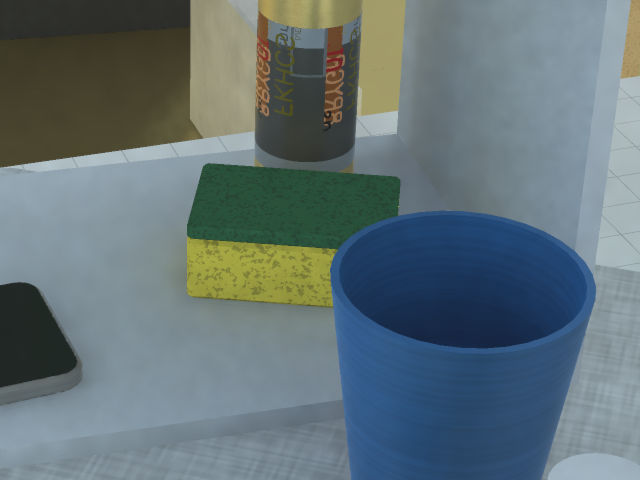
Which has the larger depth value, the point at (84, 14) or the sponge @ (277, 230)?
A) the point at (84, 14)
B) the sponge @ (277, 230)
A
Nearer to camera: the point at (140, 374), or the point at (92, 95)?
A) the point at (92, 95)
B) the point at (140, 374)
B
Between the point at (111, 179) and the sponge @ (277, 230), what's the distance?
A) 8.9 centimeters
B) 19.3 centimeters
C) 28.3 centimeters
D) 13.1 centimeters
D
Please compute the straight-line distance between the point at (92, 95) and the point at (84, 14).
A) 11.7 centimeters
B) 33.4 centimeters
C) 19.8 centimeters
C
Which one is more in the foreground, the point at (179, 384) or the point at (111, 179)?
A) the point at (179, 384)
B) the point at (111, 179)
A
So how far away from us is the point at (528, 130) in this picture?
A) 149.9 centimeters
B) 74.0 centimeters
B
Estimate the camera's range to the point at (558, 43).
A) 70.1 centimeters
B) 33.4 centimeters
A
